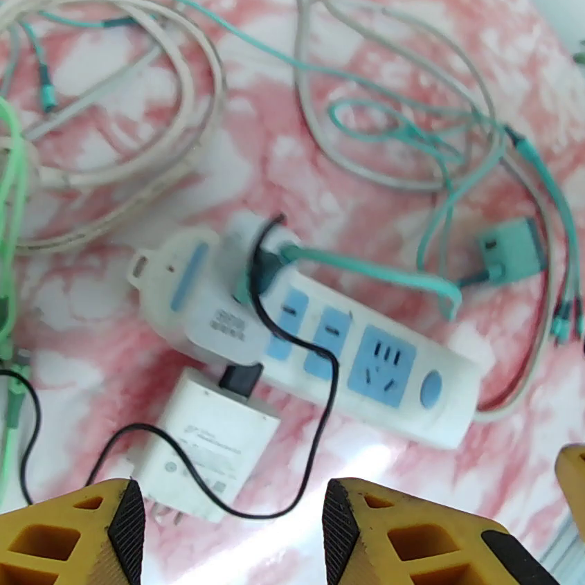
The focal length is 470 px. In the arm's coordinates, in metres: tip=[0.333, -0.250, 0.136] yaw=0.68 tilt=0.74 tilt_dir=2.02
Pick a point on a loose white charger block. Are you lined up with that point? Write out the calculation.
Loose white charger block: pixel (208, 446)
Going straight down, the gripper lands at: (159, 436)
Gap right in the picture: about 0.020 m
Gap up in the picture: about -0.004 m
Picture right, in the arm's axes = (cos(yaw), sin(yaw)) = (cos(0.68), sin(0.68)) = (0.778, 0.629)
Picture up, in the arm's axes = (-sin(yaw), cos(yaw)) = (-0.629, 0.778)
Move = gap right * picture right + gap up * picture up = 0.020 * (0.778, 0.629) + (-0.004) * (-0.629, 0.778) = (0.018, 0.009) m
Goal = tip + move = (0.333, -0.250) + (0.018, 0.009) = (0.351, -0.241) m
Length of the move = sqrt(0.018^2 + 0.009^2) = 0.02012 m
Lined up (within 0.02 m)? 0.02012 >= 0.02, so no
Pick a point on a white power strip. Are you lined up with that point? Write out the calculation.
White power strip: pixel (411, 396)
Going straight down, the gripper lands at: (159, 436)
Gap right in the picture: about 0.126 m
Gap up in the picture: about 0.011 m
Picture right, in the arm's axes = (cos(yaw), sin(yaw)) = (cos(0.68), sin(0.68)) = (0.778, 0.629)
Picture up, in the arm's axes = (-sin(yaw), cos(yaw)) = (-0.629, 0.778)
Move = gap right * picture right + gap up * picture up = 0.126 * (0.778, 0.629) + 0.011 * (-0.629, 0.778) = (0.091, 0.088) m
Goal = tip + move = (0.333, -0.250) + (0.091, 0.088) = (0.424, -0.162) m
Length of the move = sqrt(0.091^2 + 0.088^2) = 0.127 m
Lined up (within 0.02 m)? 0.127 >= 0.02, so no
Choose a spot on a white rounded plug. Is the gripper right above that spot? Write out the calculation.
White rounded plug: pixel (235, 257)
Going straight down, the gripper lands at: (159, 436)
Gap right in the picture: about 0.018 m
Gap up in the picture: about 0.062 m
Picture right, in the arm's axes = (cos(yaw), sin(yaw)) = (cos(0.68), sin(0.68)) = (0.778, 0.629)
Picture up, in the arm's axes = (-sin(yaw), cos(yaw)) = (-0.629, 0.778)
Move = gap right * picture right + gap up * picture up = 0.018 * (0.778, 0.629) + 0.062 * (-0.629, 0.778) = (-0.025, 0.060) m
Goal = tip + move = (0.333, -0.250) + (-0.025, 0.060) = (0.308, -0.190) m
Length of the move = sqrt((-0.025)^2 + 0.060^2) = 0.065 m
Lined up (within 0.02 m)? 0.065 >= 0.02, so no
